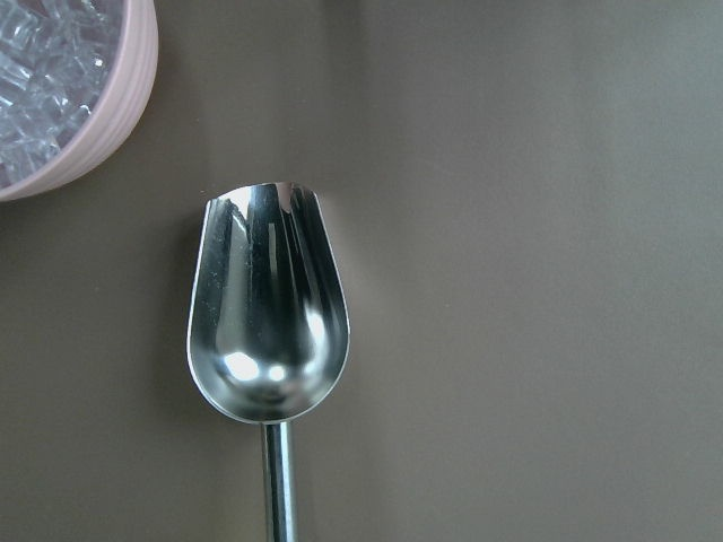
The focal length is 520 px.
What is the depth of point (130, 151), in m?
0.350
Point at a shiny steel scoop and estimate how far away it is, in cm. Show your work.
Pixel: (269, 340)
Endpoints: (188, 355), (343, 367)
Size in the image = √((343 − 188)² + (367 − 355)²) = 155 px
Actual size ≈ 9.4 cm
Distance = focal length × actual size ÷ size in the image = 520 × 9.4 ÷ 155 = 31.5 cm
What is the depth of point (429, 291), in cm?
33.5
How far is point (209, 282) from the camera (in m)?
0.325
